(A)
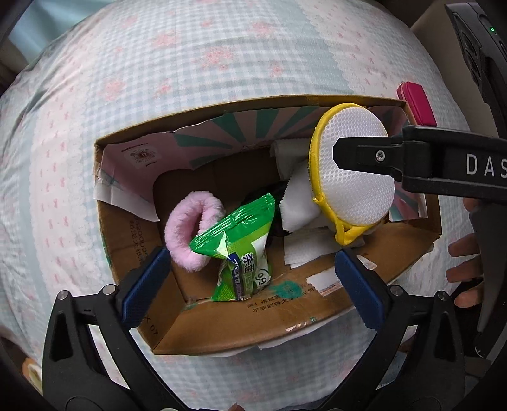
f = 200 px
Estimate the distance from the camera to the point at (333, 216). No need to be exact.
0.15 m
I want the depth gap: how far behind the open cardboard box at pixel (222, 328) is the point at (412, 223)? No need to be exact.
0.06 m
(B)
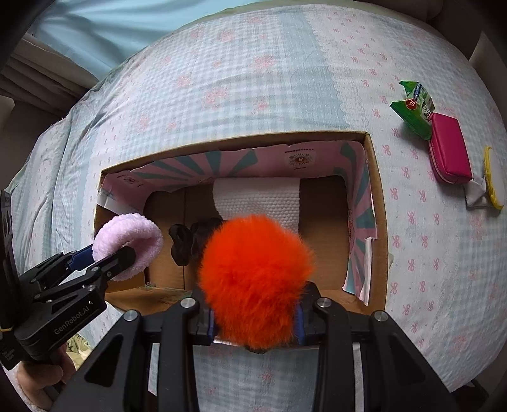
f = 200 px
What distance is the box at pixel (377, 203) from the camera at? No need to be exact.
0.12 m
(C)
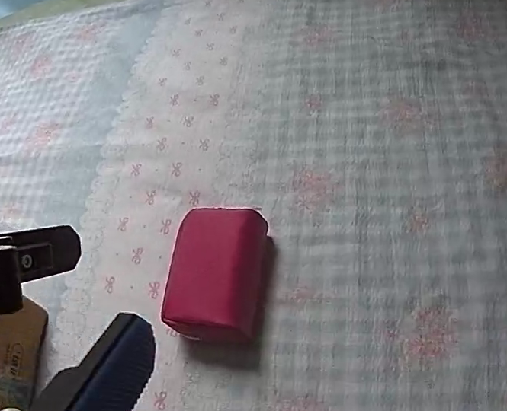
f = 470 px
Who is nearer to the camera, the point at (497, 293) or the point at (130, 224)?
The point at (497, 293)
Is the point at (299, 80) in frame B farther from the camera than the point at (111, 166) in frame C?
No
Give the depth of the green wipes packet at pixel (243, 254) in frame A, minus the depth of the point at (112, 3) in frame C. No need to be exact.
-0.53 m
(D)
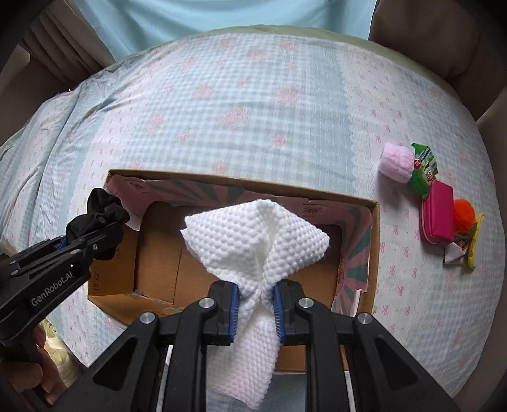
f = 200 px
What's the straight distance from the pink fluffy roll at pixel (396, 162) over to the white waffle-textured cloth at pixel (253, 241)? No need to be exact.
0.23 m
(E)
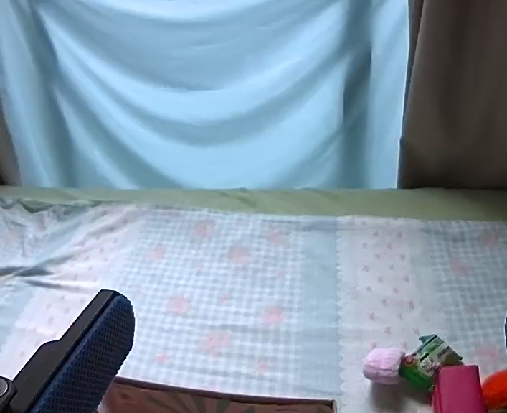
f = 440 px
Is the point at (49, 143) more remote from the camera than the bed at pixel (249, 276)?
Yes
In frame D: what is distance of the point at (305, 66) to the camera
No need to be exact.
0.30 m
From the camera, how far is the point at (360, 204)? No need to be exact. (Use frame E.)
1.04 m
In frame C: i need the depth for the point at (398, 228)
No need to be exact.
0.36 m
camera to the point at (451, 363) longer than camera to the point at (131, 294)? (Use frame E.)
No
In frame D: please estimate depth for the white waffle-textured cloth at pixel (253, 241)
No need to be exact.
0.10 m
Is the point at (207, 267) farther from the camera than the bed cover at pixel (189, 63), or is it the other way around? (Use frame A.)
The bed cover at pixel (189, 63)
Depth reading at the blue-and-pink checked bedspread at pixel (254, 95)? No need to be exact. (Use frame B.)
0.26 m
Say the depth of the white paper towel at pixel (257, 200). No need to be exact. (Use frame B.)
0.20 m
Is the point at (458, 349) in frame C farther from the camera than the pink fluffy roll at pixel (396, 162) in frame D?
Yes
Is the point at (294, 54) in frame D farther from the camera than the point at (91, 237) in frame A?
Yes
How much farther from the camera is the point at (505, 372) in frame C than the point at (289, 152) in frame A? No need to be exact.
0.07 m
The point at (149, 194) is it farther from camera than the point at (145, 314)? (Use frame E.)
Yes
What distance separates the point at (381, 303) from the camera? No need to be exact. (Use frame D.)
0.21 m
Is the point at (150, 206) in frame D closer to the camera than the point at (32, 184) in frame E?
Yes
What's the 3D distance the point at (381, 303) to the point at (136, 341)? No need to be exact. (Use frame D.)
0.28 m
